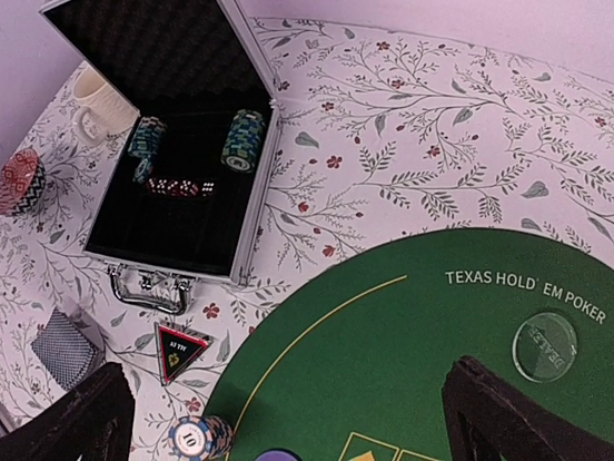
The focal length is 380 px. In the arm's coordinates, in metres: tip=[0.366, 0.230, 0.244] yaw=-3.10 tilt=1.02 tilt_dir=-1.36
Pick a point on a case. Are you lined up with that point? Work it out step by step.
Case: pixel (156, 20)
Spot straight below the gripper: (361, 393)
Offset right in the image ≈ -0.139 m
Offset up in the image ≈ 0.314 m
Image right, in the arm's axes = (cos(yaw), sin(yaw)) = (cos(-3.10), sin(-3.10)) = (-0.999, -0.042)
Image up, in the arm's axes = (-sin(yaw), cos(yaw)) = (0.042, -0.999)
Move = offset right × image right + offset up × image up = -0.139 × (-0.999, -0.042) + 0.314 × (0.042, -0.999) = (0.152, -0.308) m
New position = tip + move = (0.366, 0.230) + (0.152, -0.308) = (0.518, -0.078) m
Length of the move = √(0.152² + (-0.308)²) = 0.343 m
Lined up (within 0.02 m)? 0.343 ≥ 0.02, so no
